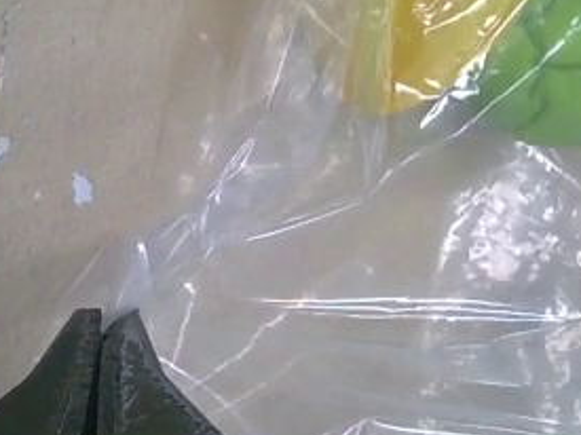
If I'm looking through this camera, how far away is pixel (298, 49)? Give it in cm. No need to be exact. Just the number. 22
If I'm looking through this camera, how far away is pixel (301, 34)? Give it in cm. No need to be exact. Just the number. 22
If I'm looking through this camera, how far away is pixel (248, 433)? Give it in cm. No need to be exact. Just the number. 22
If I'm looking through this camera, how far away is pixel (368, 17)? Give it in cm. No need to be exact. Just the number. 20
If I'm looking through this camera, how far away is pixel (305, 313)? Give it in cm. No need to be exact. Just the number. 23
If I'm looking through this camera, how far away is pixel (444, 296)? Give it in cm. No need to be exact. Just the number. 27
